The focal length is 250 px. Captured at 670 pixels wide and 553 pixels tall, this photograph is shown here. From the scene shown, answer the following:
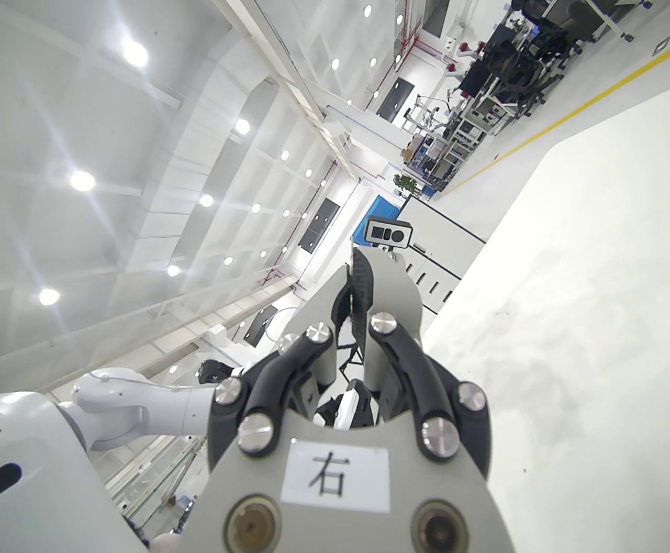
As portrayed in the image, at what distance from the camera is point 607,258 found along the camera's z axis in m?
0.24

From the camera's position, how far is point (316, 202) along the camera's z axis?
21.162 ft

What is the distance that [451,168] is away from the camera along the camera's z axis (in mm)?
5688

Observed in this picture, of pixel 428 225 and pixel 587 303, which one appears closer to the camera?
pixel 587 303

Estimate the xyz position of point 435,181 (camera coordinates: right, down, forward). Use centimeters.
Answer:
(223.0, -186.2, 572.7)

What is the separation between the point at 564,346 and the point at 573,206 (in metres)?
0.22

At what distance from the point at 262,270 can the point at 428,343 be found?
629.9 centimetres

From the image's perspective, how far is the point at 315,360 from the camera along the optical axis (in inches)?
3.08

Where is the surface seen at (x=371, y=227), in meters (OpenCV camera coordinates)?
(0.047, -0.050, 0.351)

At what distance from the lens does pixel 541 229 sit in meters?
0.38

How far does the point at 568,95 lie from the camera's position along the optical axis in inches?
103.16

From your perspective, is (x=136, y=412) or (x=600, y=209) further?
(x=136, y=412)

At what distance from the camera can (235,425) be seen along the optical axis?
0.211ft

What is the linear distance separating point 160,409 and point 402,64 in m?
7.77

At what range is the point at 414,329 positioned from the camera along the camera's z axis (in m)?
0.09

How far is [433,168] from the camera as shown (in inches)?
220.16

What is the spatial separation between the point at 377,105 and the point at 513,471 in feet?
23.89

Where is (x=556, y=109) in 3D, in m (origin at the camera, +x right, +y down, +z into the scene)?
(2.529, -1.787, 2.734)

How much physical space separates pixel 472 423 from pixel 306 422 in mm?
43

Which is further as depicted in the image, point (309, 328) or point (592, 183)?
point (592, 183)

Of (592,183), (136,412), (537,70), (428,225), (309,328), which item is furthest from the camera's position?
(537,70)

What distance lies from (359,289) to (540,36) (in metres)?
5.20

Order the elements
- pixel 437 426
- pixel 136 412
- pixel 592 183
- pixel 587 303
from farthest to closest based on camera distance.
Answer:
1. pixel 136 412
2. pixel 592 183
3. pixel 587 303
4. pixel 437 426
